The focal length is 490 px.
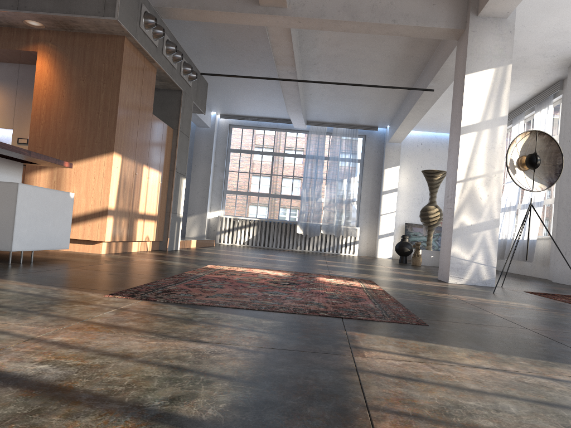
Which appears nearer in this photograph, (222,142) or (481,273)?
(481,273)

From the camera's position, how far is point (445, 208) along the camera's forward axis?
681cm

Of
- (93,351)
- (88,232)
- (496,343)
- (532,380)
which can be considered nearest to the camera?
(93,351)

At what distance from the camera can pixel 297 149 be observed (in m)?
15.3

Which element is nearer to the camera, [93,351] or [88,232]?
[93,351]

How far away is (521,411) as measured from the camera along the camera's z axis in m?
1.35

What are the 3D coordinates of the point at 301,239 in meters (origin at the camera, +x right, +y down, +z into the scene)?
(-0.14, 0.46, 14.95)

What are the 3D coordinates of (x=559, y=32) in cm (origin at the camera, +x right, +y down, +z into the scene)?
(395, -302, 773)

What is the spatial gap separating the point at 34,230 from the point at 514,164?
5.17 meters

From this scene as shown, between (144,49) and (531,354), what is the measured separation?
6.07 meters

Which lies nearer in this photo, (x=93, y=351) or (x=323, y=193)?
(x=93, y=351)

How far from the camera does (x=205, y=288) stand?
3402mm

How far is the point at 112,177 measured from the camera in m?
6.10

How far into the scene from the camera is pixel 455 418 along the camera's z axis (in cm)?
124

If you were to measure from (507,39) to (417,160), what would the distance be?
8.94 metres

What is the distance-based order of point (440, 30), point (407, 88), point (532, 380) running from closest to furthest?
point (532, 380) < point (440, 30) < point (407, 88)

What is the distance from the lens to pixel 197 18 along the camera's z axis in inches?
273

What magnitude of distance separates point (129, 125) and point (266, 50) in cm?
405

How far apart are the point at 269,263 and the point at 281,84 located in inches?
176

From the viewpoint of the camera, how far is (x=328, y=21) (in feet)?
21.9

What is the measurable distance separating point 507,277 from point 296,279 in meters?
6.09

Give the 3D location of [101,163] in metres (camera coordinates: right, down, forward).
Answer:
(-2.52, -0.75, 6.06)

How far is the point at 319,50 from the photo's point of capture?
9330 millimetres
